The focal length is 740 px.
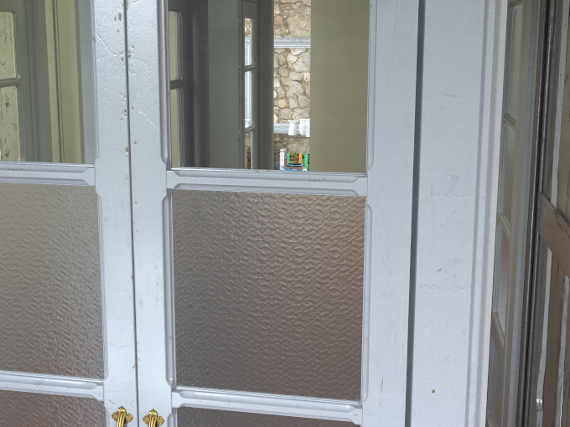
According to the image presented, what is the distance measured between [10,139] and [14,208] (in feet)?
0.44

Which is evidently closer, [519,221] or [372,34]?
[372,34]

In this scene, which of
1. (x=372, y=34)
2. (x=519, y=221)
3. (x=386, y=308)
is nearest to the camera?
(x=372, y=34)

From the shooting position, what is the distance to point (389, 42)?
123 cm

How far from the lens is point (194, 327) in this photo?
1427mm

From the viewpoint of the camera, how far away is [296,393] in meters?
1.42

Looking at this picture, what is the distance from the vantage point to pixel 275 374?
4.67 ft

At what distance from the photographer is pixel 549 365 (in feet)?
6.83

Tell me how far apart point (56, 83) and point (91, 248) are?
32 centimetres

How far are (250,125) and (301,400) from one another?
526 millimetres

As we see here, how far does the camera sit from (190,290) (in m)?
1.41

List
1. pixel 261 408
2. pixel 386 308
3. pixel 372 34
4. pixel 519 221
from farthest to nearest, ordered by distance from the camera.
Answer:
pixel 519 221 > pixel 261 408 > pixel 386 308 > pixel 372 34

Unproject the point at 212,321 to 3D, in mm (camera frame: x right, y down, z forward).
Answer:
(-137, 202, 1417)

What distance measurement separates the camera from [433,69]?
1217mm

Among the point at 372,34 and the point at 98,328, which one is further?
the point at 98,328

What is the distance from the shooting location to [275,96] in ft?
4.25

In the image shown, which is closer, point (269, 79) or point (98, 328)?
point (269, 79)

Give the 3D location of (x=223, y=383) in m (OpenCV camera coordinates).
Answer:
(-0.12, 0.32, 1.44)

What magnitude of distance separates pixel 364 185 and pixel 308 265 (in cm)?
18

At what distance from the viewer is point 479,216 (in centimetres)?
128

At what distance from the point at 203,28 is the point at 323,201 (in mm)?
375

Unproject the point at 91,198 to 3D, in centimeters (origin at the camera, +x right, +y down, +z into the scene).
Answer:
(-37, -3, 140)

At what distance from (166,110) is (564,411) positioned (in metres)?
1.26
